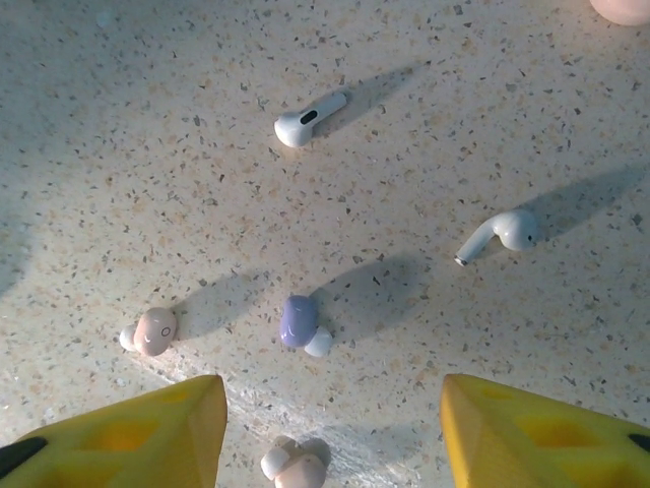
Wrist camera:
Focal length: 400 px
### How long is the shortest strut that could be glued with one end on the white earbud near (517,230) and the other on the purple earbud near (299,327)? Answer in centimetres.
5.9 cm

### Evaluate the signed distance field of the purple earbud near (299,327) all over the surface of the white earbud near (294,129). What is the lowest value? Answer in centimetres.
6.2 cm

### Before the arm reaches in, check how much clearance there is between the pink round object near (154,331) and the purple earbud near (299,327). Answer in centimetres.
5.0 cm

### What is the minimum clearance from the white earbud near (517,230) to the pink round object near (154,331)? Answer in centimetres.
12.2 cm

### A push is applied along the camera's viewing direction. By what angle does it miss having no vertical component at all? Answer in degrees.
81°

